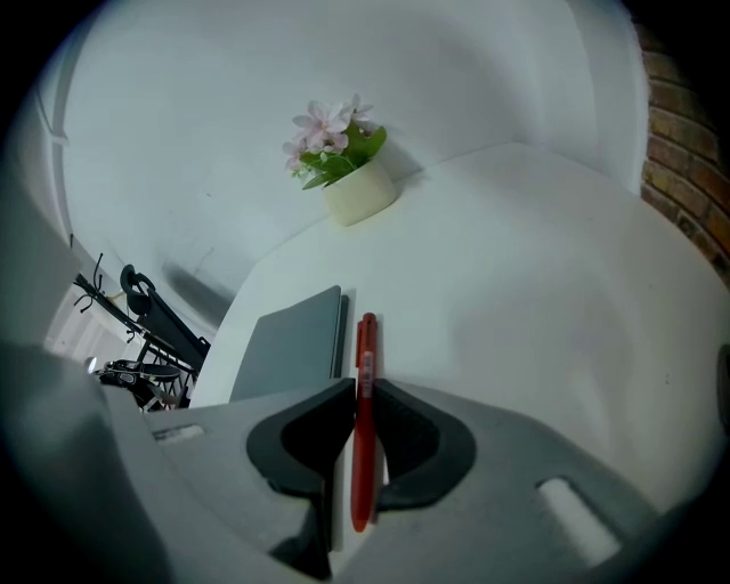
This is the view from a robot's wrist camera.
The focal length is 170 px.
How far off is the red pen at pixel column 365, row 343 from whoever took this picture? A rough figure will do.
5 inches
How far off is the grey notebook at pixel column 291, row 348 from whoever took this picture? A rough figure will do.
6 inches
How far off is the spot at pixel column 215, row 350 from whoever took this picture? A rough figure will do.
12 inches
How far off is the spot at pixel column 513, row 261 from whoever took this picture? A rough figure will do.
5 inches
